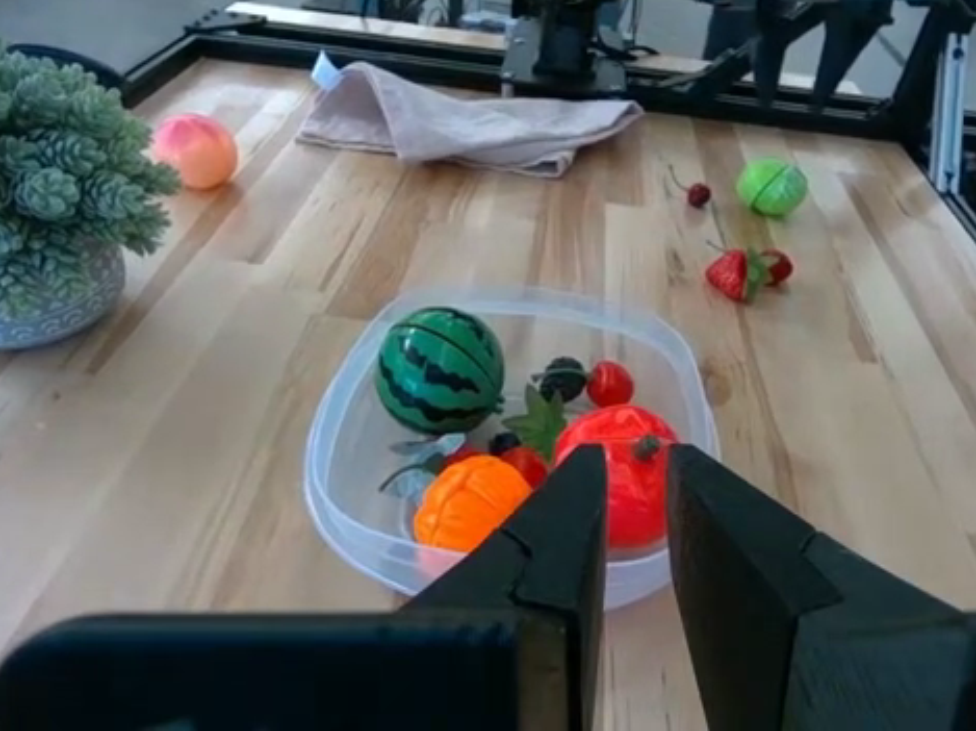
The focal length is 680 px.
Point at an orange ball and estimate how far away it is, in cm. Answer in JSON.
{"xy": [194, 146], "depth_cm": 48.2}
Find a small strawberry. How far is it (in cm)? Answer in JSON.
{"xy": [735, 273], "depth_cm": 46.3}
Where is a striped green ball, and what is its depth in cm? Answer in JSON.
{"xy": [440, 357], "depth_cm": 31.3}
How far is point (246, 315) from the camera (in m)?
0.40
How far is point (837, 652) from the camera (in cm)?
5.1
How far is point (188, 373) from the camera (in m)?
0.36
